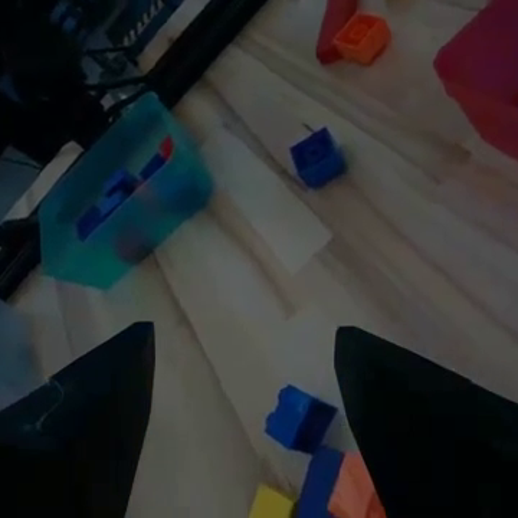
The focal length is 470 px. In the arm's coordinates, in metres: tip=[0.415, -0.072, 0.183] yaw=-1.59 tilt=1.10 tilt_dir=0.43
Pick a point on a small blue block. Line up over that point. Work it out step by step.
Small blue block: at (318, 157)
Where the gripper would land: (474, 456)
Gap right in the image ≈ -0.040 m
Gap up in the image ≈ 0.212 m
Image right, in the arm's axes = (cos(yaw), sin(yaw)) = (cos(-1.59), sin(-1.59)) = (-0.019, -1.000)
Image up, in the arm's axes = (-sin(yaw), cos(yaw)) = (1.000, -0.019)
Move = gap right × image right + gap up × image up = -0.040 × (-0.019, -1.000) + 0.212 × (1.000, -0.019) = (0.213, 0.036) m
New position = tip + move = (0.415, -0.072) + (0.213, 0.036) = (0.628, -0.036) m
Distance to move = √(0.213² + 0.036²) = 0.216 m
Lined up already (within 0.02 m)? 0.216 ≥ 0.02, so no
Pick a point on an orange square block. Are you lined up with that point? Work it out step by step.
Orange square block: at (363, 38)
Where the gripper would land: (474, 456)
Gap right in the image ≈ 0.015 m (measured in the arm's xy plane; from this camera angle, the point appears left of the landing spot)
Gap up in the image ≈ 0.313 m
Image right, in the arm's axes = (cos(yaw), sin(yaw)) = (cos(-1.59), sin(-1.59)) = (-0.019, -1.000)
Image up, in the arm's axes = (-sin(yaw), cos(yaw)) = (1.000, -0.019)
Move = gap right × image right + gap up × image up = 0.015 × (-0.019, -1.000) + 0.313 × (1.000, -0.019) = (0.313, -0.021) m
New position = tip + move = (0.415, -0.072) + (0.313, -0.021) = (0.728, -0.093) m
Distance to move = √(0.313² + (-0.021)²) = 0.314 m
Lined up (within 0.02 m)? 0.314 ≥ 0.02, so no
